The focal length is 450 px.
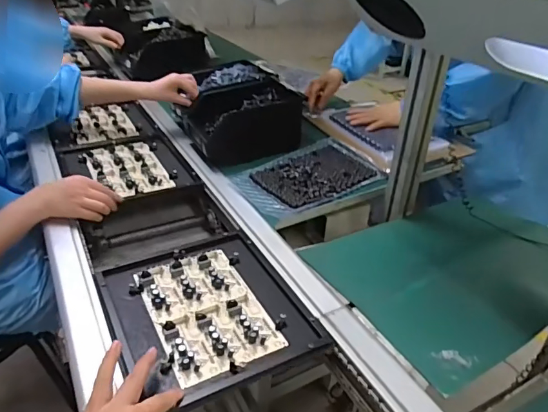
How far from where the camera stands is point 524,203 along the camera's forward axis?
101.5 cm

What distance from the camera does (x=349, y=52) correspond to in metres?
1.062

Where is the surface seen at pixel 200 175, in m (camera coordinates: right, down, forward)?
(-0.139, -0.056, 0.839)

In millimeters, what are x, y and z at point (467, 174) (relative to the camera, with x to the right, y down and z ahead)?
(434, -71, 1000)

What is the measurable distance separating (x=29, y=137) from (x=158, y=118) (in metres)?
0.277

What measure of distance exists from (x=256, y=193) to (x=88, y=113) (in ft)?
1.658

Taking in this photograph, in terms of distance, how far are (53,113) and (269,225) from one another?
514 millimetres

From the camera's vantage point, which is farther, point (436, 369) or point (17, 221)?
point (17, 221)

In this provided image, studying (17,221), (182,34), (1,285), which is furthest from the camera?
(182,34)

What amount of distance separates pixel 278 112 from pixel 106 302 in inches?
19.58

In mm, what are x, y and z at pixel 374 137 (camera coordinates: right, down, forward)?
(208, -141, 928)

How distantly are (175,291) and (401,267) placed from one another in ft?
1.103

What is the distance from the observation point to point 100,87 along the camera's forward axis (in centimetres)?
97.9

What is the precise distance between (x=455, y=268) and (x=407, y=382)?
0.243 m

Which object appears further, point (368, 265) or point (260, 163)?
point (260, 163)

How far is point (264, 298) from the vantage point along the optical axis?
1.995 ft

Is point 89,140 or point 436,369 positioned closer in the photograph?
point 436,369

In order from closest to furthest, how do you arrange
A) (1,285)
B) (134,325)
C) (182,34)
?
(134,325)
(1,285)
(182,34)

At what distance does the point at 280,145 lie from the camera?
0.911 m

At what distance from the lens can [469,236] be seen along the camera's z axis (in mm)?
745

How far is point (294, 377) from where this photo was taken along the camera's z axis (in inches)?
44.24

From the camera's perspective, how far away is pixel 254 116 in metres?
0.883

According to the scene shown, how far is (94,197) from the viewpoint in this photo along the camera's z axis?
0.698 m
